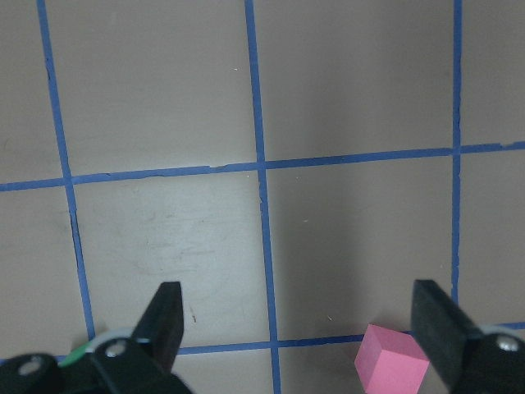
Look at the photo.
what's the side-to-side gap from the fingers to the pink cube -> 12.6 cm to the right
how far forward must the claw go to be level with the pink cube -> 25.1 cm
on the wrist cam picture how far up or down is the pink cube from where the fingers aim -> 21.2 cm down
